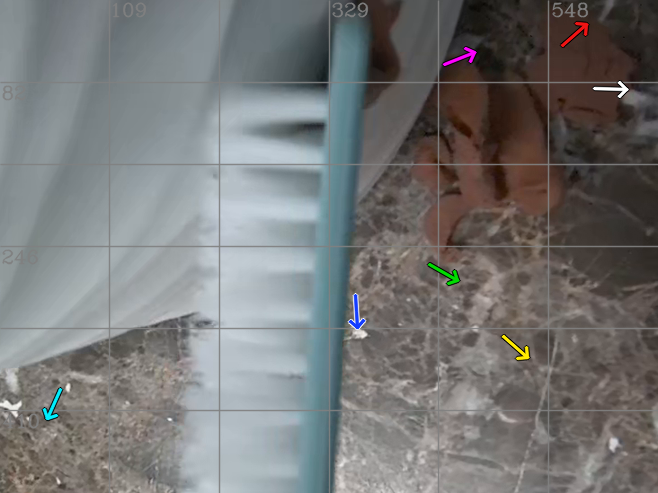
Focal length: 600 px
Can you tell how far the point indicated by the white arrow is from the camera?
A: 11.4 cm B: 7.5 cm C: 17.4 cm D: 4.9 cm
C: 17.4 cm
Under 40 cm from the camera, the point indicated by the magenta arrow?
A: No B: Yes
B: Yes
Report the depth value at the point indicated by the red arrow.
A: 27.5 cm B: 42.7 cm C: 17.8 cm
C: 17.8 cm
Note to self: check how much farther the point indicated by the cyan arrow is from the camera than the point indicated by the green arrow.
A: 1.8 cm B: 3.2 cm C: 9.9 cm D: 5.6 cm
D: 5.6 cm
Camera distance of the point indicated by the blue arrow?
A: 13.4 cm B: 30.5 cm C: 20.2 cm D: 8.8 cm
C: 20.2 cm
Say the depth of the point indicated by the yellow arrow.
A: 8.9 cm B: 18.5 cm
B: 18.5 cm
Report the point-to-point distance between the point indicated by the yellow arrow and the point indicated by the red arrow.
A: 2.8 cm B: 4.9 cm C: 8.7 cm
C: 8.7 cm
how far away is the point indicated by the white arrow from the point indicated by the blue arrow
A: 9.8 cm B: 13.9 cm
A: 9.8 cm
